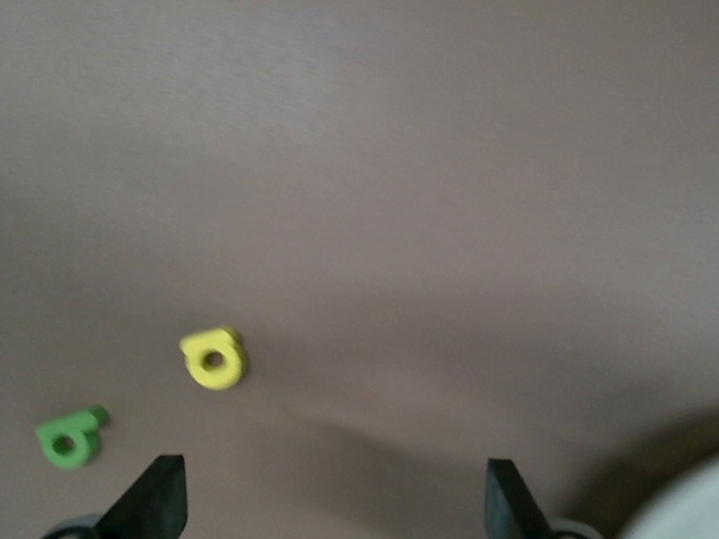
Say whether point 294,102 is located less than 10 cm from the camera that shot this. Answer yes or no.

No.

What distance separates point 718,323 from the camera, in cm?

It's 20.7 cm away.

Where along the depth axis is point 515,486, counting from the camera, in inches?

Somewhere near 5.0 in.

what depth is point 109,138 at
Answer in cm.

That's 23.1 cm.

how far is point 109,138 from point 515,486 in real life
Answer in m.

approx 0.215 m

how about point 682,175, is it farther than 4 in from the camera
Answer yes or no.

Yes.

